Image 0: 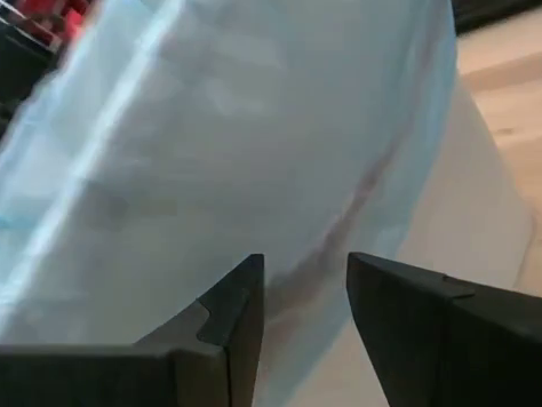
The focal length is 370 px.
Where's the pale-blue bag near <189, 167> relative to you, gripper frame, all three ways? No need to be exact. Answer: 31 mm to the left, then 31 mm up, then 4 mm back
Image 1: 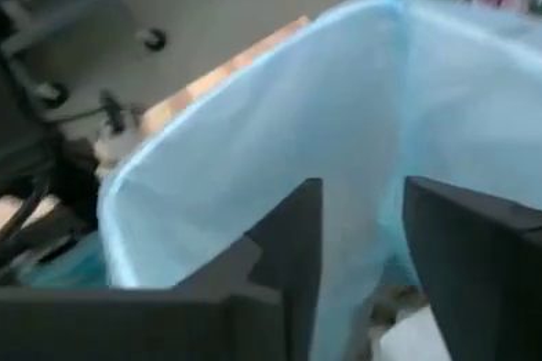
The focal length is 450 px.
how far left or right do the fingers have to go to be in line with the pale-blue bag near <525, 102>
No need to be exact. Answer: 76 mm to the right
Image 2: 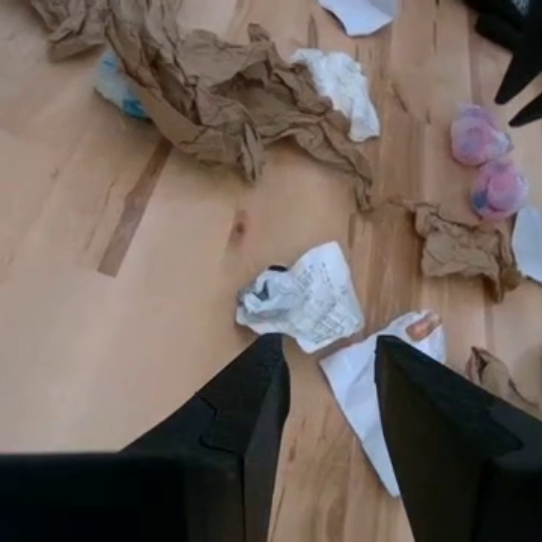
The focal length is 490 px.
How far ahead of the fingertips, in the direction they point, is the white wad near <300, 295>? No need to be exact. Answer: 138 mm
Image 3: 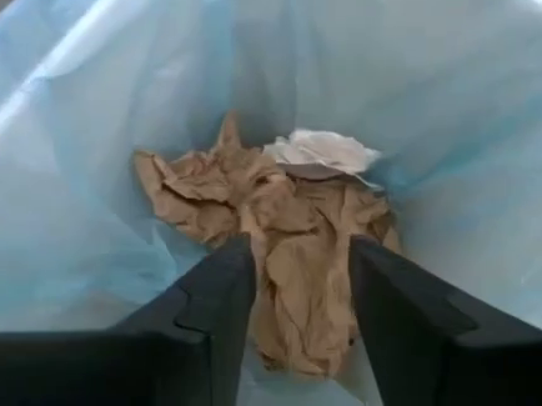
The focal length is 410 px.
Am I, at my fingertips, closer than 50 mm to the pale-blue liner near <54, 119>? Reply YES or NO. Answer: NO
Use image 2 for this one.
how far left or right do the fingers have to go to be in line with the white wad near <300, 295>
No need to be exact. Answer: 5 mm to the left
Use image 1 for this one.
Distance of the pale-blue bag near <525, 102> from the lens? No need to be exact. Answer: 186 mm
